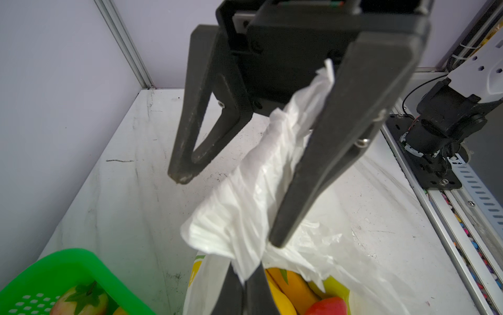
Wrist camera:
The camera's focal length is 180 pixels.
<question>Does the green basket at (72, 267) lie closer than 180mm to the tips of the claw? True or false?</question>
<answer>False</answer>
